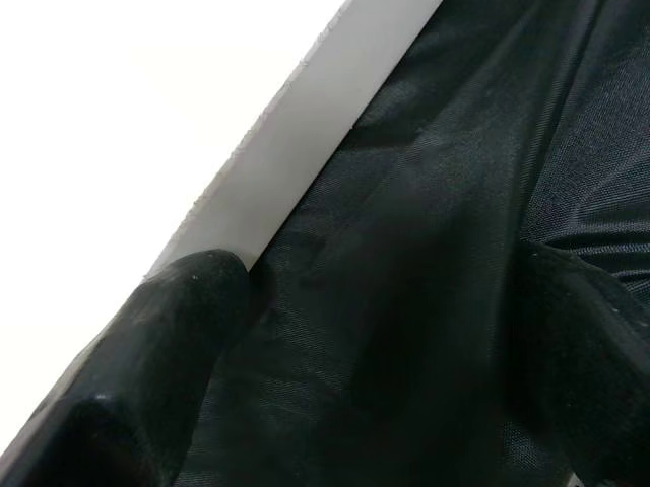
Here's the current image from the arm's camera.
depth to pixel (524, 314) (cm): 8.3
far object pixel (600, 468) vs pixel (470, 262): pixel (470, 262)
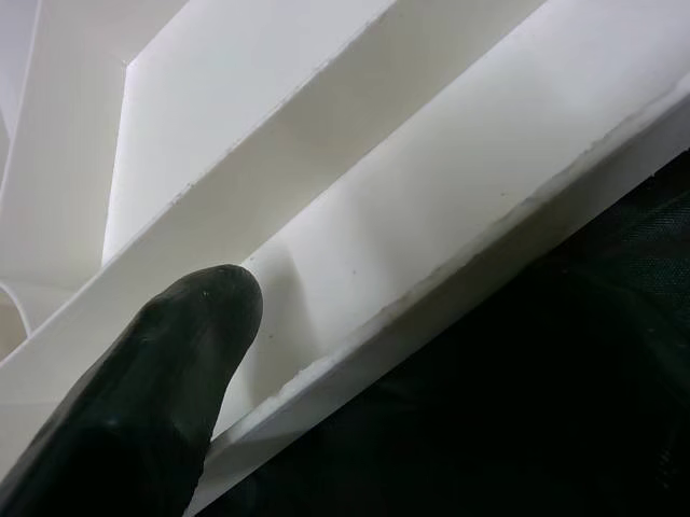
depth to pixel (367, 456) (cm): 9.6
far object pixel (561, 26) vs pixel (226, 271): pixel (561, 26)
